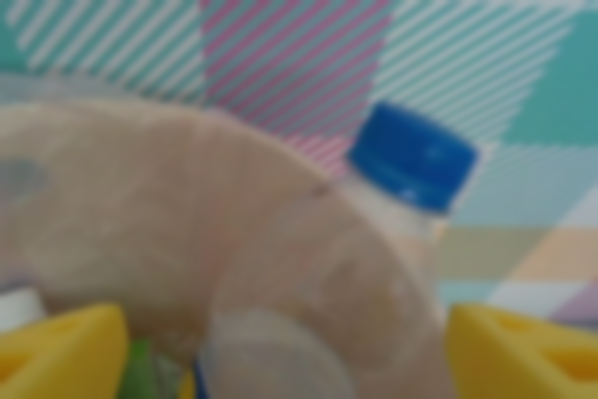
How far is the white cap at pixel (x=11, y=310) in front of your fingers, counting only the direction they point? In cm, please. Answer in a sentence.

Depth-wise, along the approach, the white cap at pixel (x=11, y=310) lies in front of the fingers by 9.8 centimeters.

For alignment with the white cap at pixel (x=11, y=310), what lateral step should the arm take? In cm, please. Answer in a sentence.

Lining my fingers up with the white cap at pixel (x=11, y=310) takes a sideways move of 14.6 centimeters left.

